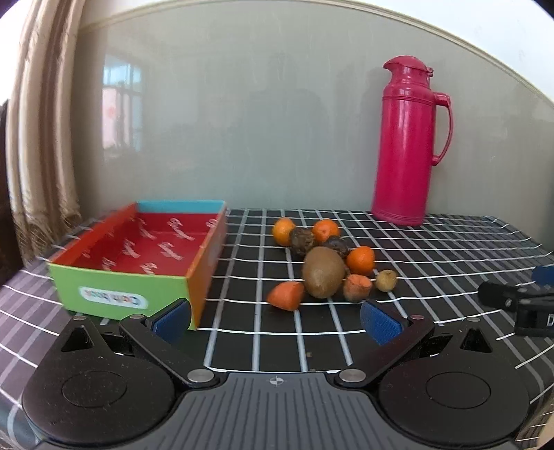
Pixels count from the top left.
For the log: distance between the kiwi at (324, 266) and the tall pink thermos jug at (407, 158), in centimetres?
They're about 36.8 cm apart.
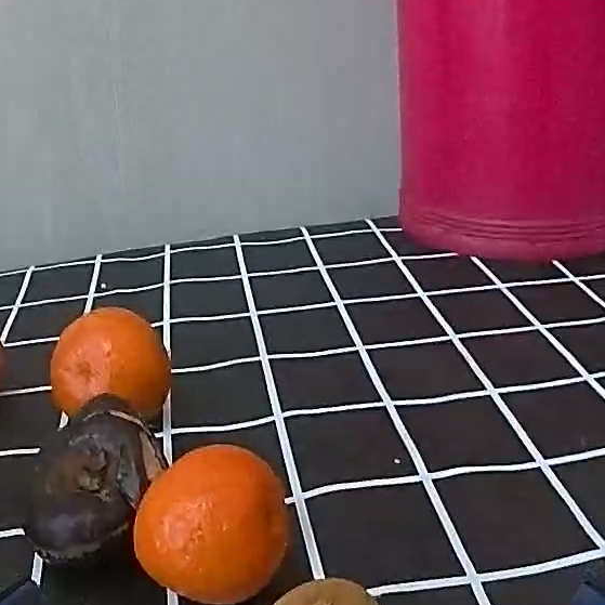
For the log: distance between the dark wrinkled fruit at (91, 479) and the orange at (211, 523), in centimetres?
They're about 4.6 cm apart.
